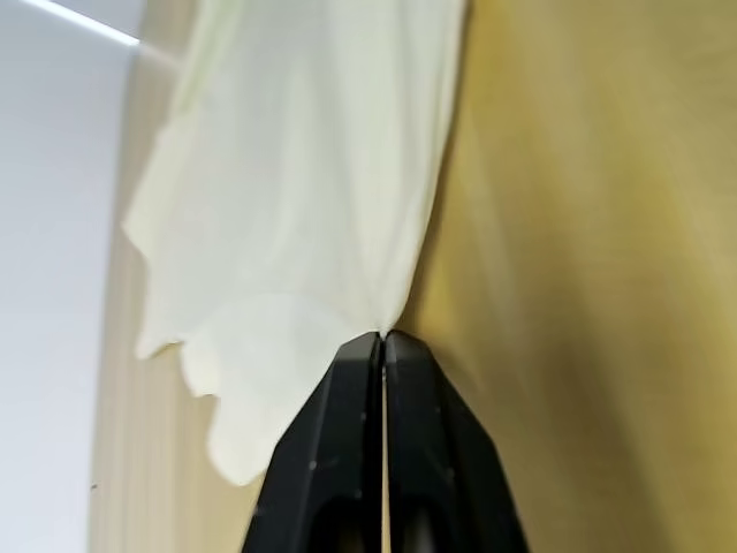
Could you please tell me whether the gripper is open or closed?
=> The gripper's jaws look closed, or very nearly so.
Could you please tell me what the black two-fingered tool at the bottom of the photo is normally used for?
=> It is normally used for gripping and holding things.
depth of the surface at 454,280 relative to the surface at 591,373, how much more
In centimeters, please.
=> 2.3 cm
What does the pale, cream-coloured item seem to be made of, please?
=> Thin, soft fabric
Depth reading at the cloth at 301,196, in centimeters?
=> 15.3 cm
